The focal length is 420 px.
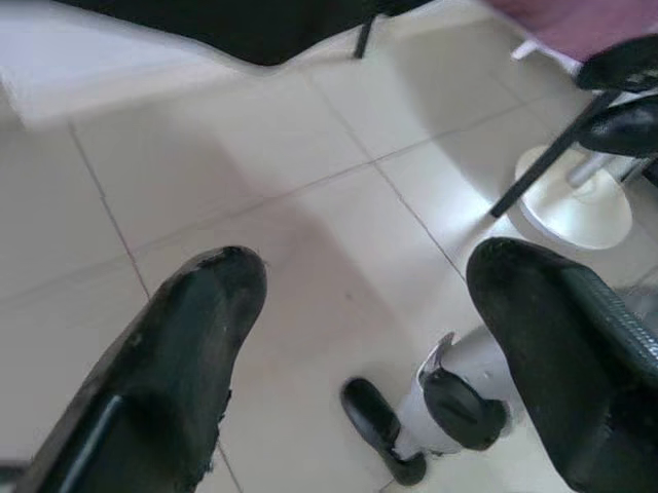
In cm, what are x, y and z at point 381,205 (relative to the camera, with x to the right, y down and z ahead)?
(10.6, -8.7, 91.1)

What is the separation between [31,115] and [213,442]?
1.03m

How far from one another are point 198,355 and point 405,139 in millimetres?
1003

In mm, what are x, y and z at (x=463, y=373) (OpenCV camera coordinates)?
(111, 109, 360)

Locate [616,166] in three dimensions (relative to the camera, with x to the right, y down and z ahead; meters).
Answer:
(0.768, -0.216, 1.136)

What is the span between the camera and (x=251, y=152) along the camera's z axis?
0.91 meters

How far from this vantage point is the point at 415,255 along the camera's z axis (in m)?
0.87

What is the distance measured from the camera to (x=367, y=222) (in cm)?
88.8

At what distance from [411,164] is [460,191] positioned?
12.6 cm

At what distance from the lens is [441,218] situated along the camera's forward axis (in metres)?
0.92

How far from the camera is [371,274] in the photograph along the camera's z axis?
33.14 inches

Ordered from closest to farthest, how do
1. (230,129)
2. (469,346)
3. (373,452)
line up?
(469,346) → (373,452) → (230,129)

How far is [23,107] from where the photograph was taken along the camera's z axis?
840mm

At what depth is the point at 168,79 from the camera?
94.6 centimetres

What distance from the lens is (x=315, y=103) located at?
1014mm

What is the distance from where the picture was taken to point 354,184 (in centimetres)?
92.3

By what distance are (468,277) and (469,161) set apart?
3.199 feet

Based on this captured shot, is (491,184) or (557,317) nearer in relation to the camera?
(557,317)

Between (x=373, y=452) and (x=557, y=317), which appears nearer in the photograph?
(x=557, y=317)

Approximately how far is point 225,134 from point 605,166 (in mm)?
986

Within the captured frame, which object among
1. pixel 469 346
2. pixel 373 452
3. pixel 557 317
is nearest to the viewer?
pixel 557 317

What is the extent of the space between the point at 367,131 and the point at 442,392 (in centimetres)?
74.8

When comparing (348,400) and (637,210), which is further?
(637,210)
